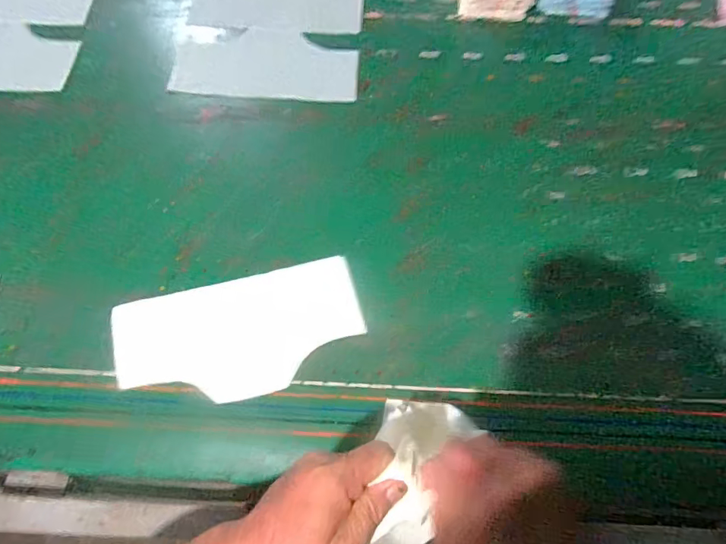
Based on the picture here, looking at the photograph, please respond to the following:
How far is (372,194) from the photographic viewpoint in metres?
0.726

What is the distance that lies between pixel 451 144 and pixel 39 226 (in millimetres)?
625

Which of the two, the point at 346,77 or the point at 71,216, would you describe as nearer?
the point at 71,216

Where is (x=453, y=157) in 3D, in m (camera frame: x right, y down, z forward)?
(0.141, -0.176, 0.753)

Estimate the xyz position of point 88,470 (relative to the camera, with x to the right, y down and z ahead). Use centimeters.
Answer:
(-33.1, 23.9, 53.4)

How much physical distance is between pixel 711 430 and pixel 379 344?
1.393 feet

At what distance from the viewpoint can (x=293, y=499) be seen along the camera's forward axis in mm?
307

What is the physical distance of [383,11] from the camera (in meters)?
0.959

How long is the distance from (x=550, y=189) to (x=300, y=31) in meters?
0.561

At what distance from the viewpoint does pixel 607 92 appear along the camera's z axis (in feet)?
2.798

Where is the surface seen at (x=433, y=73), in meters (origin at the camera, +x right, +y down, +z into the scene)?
(0.124, -0.353, 0.875)

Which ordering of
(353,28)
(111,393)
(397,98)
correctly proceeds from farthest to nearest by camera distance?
(353,28) > (397,98) > (111,393)

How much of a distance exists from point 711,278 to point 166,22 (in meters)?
1.022

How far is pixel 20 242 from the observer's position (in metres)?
0.643

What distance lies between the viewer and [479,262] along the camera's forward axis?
0.662 m

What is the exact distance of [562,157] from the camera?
756 millimetres

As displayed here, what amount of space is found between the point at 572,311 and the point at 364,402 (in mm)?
316

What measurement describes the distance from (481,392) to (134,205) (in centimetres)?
57.8

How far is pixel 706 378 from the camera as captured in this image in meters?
0.615

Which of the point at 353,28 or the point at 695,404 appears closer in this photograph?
the point at 695,404

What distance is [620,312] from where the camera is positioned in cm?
65.0

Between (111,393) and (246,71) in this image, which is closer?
(111,393)

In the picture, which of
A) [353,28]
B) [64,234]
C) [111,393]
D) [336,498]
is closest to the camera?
[336,498]
